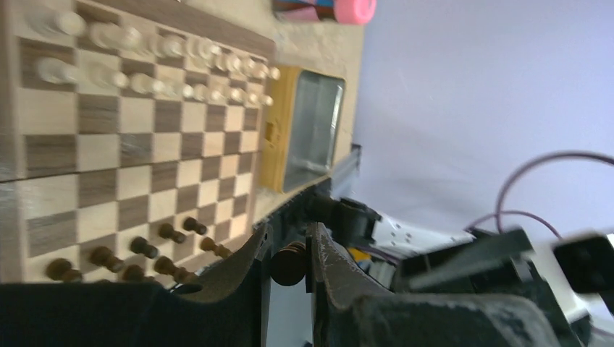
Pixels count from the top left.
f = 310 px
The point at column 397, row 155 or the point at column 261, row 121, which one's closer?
point at column 261, row 121
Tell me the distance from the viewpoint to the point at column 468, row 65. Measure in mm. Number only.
677
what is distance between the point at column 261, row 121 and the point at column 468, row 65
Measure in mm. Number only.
516
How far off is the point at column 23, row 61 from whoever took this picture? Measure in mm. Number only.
187
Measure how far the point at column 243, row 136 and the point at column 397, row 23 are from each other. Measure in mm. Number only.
531
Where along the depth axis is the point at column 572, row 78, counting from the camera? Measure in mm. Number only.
598
